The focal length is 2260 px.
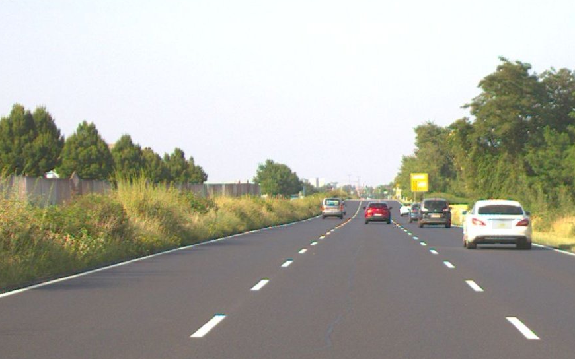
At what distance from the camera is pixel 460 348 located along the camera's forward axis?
21.6 metres

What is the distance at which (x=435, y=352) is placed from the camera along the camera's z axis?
2097 centimetres

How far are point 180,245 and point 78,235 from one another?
1518 cm

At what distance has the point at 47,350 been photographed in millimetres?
21241

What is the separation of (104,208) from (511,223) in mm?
14427

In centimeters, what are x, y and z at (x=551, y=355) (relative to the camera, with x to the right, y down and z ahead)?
(242, 161, 2071)

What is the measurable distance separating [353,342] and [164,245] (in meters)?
33.7

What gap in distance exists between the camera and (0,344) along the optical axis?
22095 mm

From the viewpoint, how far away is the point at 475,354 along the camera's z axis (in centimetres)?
2061

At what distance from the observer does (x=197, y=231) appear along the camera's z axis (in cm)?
6885

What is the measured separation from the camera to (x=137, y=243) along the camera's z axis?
5346 centimetres

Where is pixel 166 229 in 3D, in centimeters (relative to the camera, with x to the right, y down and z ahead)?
(-317, 132, 5959)

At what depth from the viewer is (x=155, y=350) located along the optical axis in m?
21.3

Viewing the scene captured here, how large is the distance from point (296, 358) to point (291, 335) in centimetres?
356

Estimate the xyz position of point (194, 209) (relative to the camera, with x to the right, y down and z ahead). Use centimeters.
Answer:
(-287, 93, 7055)

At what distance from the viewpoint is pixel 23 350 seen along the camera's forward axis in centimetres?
2138

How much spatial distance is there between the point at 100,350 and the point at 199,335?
238 centimetres

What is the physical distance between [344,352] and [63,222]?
88.5 feet
